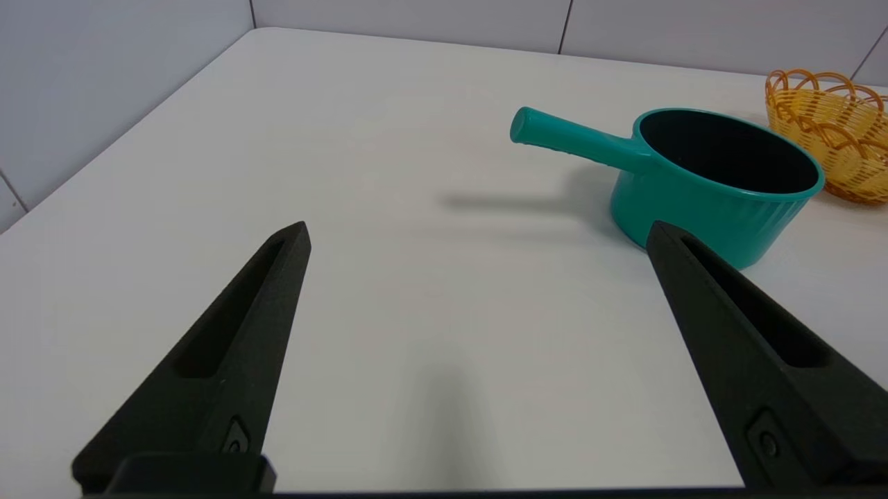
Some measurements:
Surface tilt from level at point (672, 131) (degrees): 83
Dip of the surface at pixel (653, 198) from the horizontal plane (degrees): 83
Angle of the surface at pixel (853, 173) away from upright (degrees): 23
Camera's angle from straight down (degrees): 49
